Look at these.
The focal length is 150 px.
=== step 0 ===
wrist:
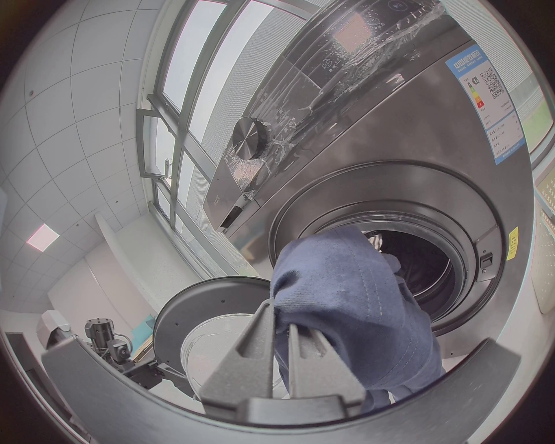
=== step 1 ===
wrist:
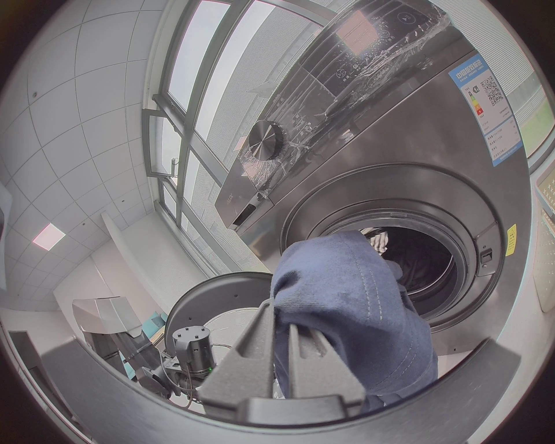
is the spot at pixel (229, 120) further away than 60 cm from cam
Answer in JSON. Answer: {"result": true}
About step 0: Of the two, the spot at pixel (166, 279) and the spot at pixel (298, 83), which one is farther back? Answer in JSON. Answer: {"result": "spot at pixel (166, 279)"}
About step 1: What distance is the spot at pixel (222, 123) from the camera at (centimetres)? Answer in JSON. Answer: {"result_cm": 118}
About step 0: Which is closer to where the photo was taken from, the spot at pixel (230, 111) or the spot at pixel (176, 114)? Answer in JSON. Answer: {"result": "spot at pixel (230, 111)"}
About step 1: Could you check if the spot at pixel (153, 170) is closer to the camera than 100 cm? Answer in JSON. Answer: {"result": false}
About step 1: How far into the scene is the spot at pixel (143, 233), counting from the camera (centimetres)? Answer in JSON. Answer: {"result_cm": 292}
